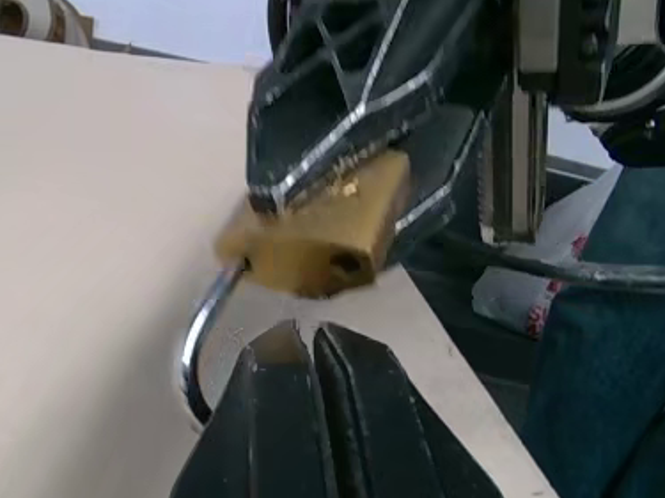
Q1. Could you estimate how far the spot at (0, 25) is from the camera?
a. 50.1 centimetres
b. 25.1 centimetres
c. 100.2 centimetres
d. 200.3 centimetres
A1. c

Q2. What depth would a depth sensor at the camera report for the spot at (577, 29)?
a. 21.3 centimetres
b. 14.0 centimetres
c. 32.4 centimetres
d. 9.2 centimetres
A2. b

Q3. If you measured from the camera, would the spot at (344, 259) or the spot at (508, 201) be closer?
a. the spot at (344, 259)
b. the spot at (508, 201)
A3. a

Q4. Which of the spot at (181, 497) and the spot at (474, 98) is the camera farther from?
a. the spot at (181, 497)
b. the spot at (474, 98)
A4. b

